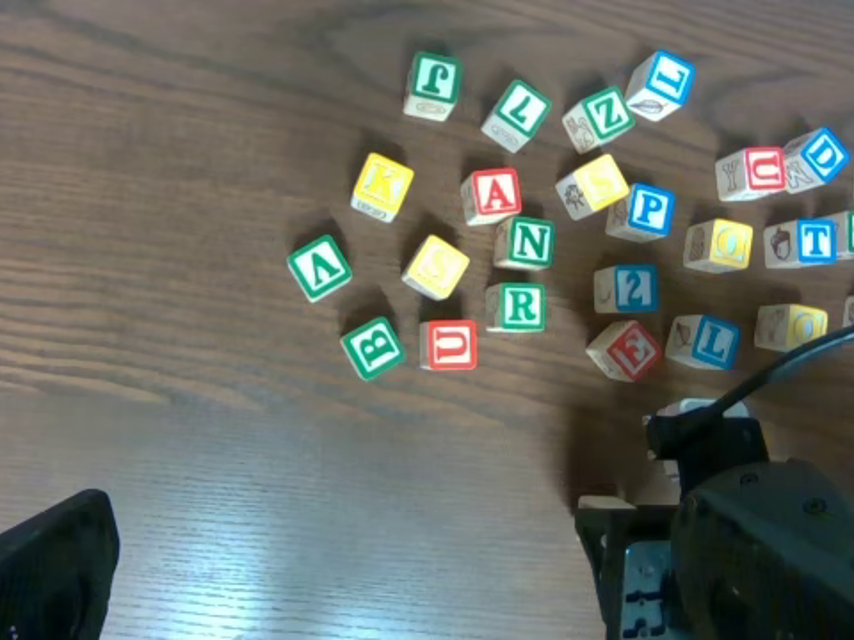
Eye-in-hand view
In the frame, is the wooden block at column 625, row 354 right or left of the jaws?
right

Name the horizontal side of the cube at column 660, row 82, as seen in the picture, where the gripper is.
left

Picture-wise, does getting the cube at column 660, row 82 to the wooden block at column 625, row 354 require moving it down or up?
down

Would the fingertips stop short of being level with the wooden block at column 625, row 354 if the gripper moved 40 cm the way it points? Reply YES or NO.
NO

